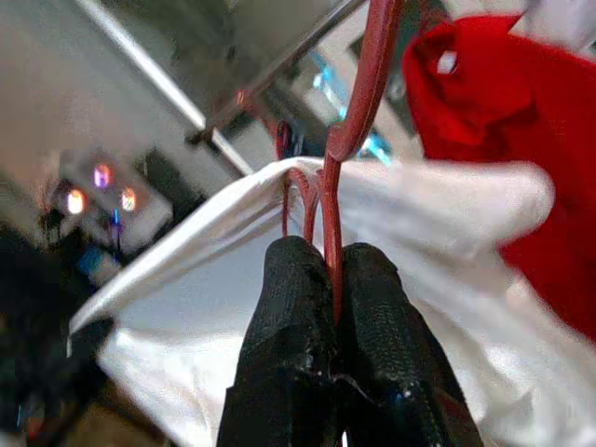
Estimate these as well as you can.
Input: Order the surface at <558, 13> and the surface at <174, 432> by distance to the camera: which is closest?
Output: The surface at <174, 432>
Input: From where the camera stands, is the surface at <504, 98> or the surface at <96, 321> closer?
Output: The surface at <96, 321>
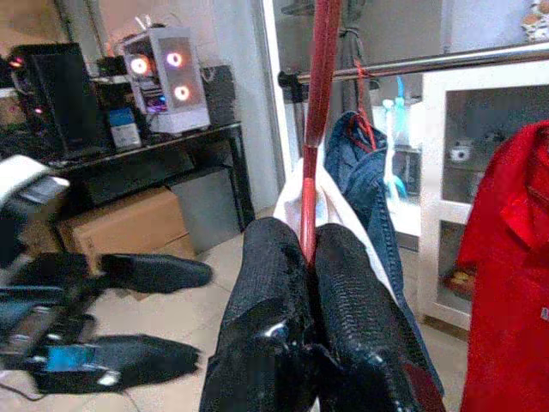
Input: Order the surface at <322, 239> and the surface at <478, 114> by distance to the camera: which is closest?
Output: The surface at <322, 239>
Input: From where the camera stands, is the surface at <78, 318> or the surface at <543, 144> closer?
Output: The surface at <78, 318>
